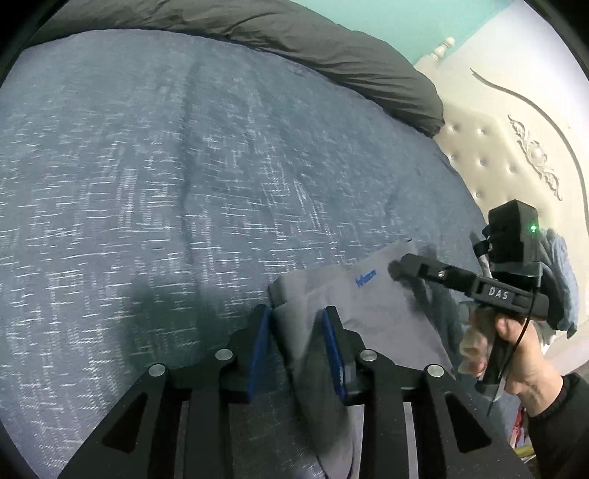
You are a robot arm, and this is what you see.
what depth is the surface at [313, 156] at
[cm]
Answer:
About 24.5 cm
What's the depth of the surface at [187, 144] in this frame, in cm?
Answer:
About 15.6 cm
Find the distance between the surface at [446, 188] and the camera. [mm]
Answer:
About 574 mm
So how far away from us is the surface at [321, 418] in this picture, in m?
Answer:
About 0.102 m
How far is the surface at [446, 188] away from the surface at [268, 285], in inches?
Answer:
About 27.1 in
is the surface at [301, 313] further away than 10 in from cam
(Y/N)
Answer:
N
